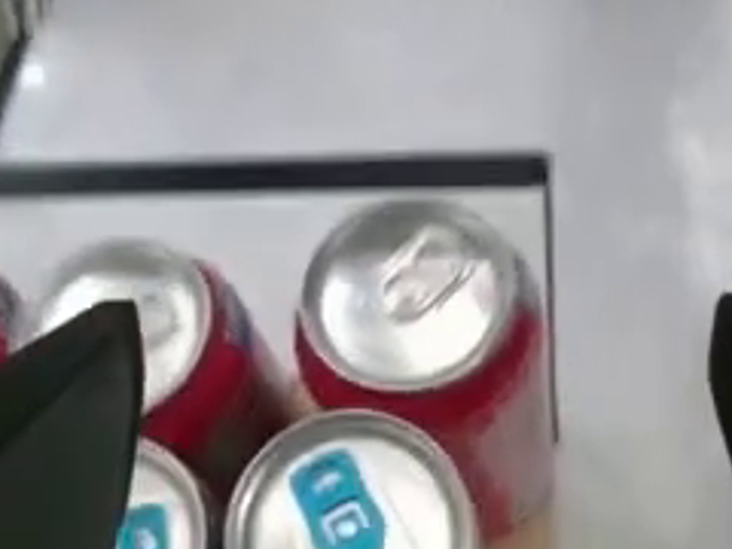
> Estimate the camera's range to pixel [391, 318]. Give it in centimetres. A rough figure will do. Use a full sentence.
Along the camera's viewing axis, pixel [391, 318] is 24 cm out.
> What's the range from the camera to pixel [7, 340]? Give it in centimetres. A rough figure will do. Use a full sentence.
Pixel [7, 340] lies at roughly 27 cm from the camera.
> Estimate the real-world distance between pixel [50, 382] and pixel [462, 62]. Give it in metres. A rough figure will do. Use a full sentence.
Taking depth into account, pixel [50, 382] and pixel [462, 62] are 0.44 m apart.
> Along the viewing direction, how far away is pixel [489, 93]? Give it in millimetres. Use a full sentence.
Pixel [489, 93] lies at roughly 489 mm from the camera.
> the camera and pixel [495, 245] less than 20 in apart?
yep
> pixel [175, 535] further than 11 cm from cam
yep
